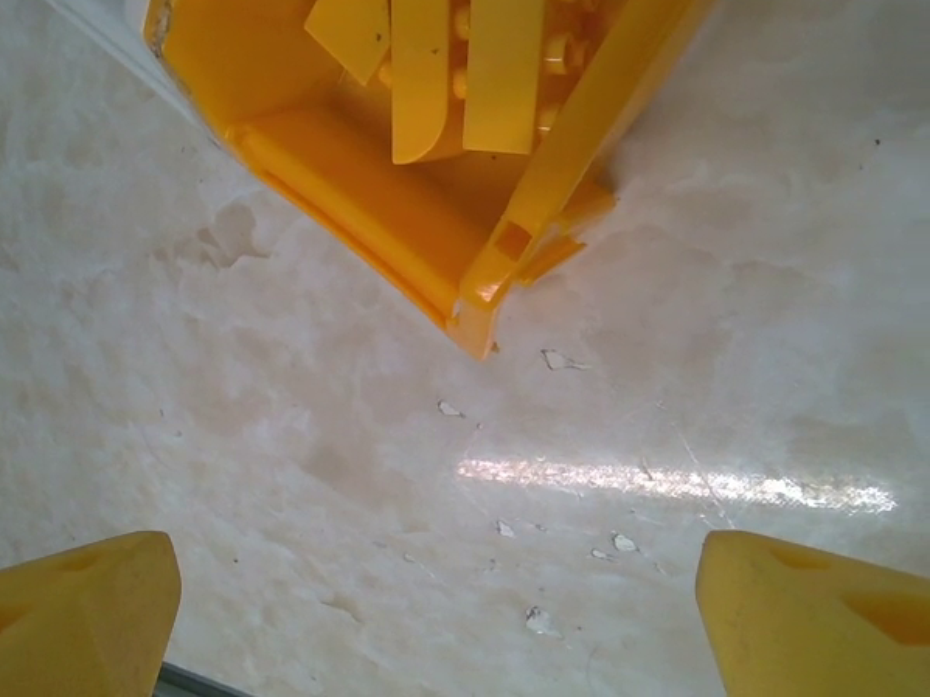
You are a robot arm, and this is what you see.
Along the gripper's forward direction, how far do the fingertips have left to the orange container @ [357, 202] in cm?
12.0 cm
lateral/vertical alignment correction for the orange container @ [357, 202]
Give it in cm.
Left by 2.4 cm, up by 2.6 cm
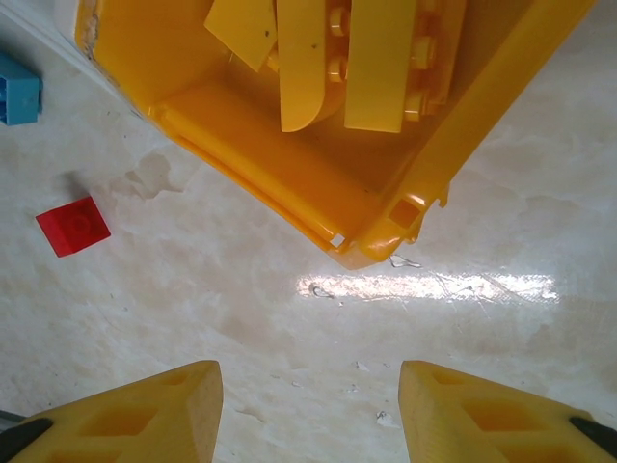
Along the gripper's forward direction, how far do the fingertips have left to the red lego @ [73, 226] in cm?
16.6 cm
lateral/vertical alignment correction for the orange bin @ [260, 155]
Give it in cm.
Left by 2.1 cm, up by 3.3 cm
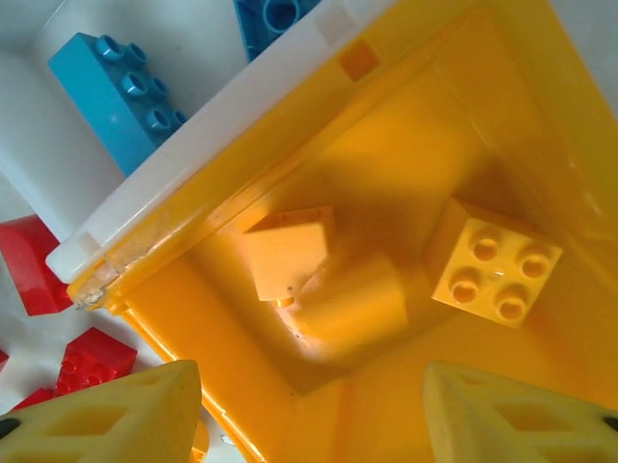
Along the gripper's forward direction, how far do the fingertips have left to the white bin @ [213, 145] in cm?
2.5 cm
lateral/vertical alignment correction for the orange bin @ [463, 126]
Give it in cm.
Right by 6.1 cm, up by 4.6 cm
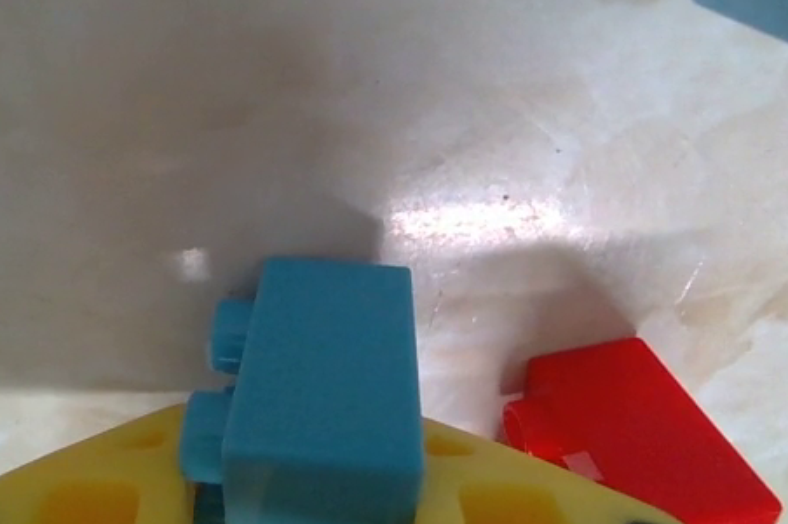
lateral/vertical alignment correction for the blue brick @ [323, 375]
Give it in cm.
Right by 0.2 cm, up by 2.3 cm
